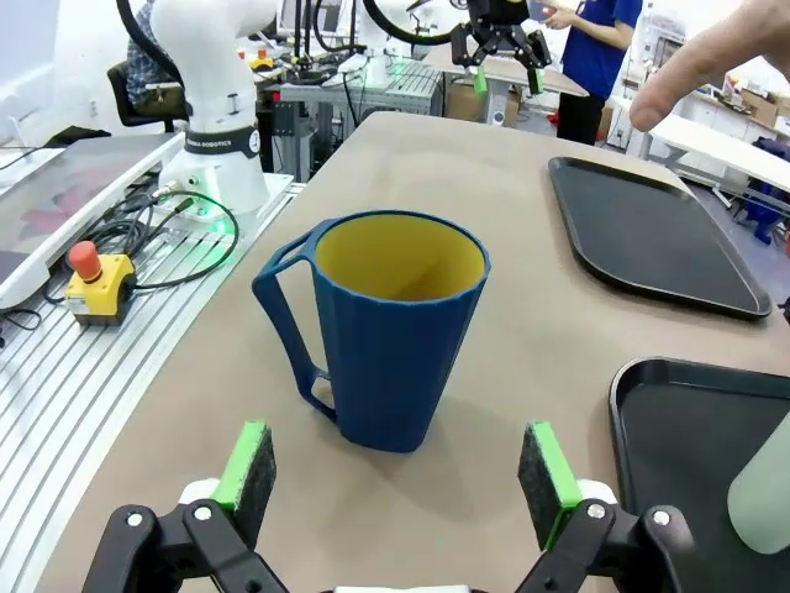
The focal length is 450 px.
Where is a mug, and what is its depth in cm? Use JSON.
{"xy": [399, 277], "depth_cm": 24.0}
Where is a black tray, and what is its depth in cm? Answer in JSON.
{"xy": [640, 234], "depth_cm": 48.4}
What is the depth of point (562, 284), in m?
0.391
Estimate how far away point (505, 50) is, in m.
0.546
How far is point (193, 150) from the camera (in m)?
0.634
